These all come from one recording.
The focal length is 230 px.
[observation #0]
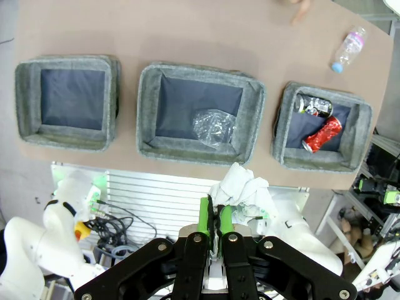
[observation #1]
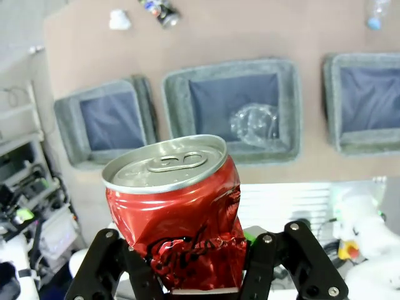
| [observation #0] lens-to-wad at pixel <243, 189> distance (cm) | 15 |
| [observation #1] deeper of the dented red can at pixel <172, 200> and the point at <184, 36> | point at <184, 36> |
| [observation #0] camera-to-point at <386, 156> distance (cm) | 147 |
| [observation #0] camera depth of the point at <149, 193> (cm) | 84 |
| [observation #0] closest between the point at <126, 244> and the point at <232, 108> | point at <232, 108> |
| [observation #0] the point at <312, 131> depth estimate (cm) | 62 |
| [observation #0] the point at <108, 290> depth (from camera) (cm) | 7 |
